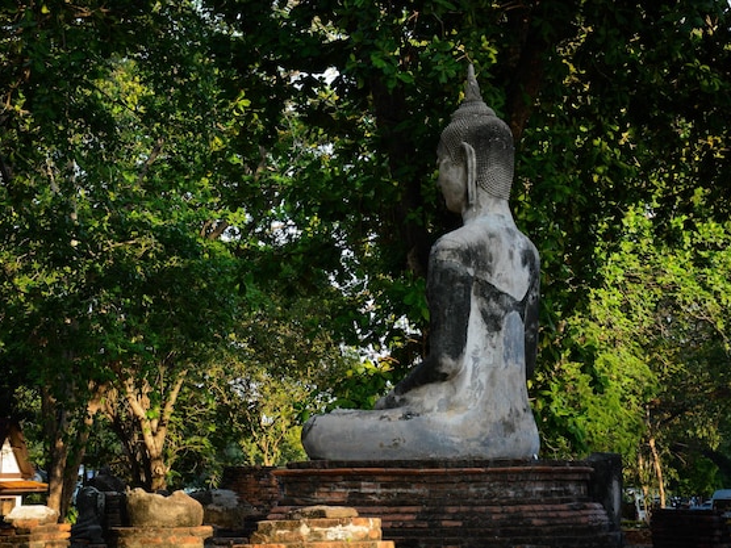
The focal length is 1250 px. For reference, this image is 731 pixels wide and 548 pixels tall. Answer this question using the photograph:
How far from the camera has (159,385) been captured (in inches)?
1022

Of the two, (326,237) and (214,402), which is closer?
(326,237)

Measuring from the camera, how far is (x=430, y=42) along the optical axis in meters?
10.5

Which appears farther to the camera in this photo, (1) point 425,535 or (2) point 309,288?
(2) point 309,288

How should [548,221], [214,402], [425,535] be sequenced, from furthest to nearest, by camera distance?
[214,402] → [548,221] → [425,535]

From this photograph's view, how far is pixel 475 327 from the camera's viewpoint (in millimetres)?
7452

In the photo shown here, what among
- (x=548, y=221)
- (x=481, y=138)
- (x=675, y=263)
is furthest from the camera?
(x=675, y=263)

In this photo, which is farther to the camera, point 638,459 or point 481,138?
point 638,459

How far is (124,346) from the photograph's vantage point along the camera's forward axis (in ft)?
64.1

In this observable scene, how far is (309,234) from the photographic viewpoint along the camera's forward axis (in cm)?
1624

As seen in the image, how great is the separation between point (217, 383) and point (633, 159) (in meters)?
16.2

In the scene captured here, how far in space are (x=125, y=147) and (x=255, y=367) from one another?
705cm

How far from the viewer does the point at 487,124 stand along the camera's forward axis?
7.91m

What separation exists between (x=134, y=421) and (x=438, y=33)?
56.1 ft

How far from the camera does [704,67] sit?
36.5ft

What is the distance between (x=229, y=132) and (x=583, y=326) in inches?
308

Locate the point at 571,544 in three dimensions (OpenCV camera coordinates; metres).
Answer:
(1.12, 1.48, 6.84)

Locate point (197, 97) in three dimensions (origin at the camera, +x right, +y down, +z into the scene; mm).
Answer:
(-2013, -2116, 15029)

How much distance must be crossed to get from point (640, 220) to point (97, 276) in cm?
869

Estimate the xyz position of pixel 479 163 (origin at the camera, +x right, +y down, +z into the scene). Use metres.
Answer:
(0.71, -0.69, 7.83)

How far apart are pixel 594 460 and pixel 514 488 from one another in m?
1.37

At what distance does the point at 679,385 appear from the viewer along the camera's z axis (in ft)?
112

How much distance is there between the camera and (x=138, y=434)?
27.5m
